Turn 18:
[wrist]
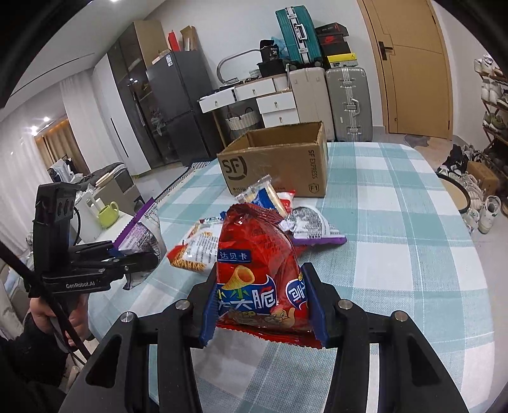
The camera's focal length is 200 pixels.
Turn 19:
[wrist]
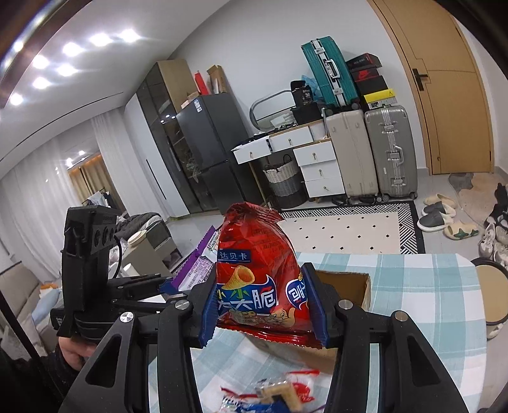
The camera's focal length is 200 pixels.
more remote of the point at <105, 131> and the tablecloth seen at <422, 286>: point at <105, 131>
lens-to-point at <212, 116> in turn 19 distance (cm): 184.3
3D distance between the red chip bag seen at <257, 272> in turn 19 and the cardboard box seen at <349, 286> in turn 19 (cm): 31.2
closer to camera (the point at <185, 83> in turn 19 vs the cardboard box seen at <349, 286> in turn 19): cardboard box seen at <349, 286> in turn 19
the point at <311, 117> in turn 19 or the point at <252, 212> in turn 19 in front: point at <252, 212> in turn 19
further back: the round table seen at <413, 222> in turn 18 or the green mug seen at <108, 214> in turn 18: green mug
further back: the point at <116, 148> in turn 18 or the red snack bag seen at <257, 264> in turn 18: point at <116, 148> in turn 18
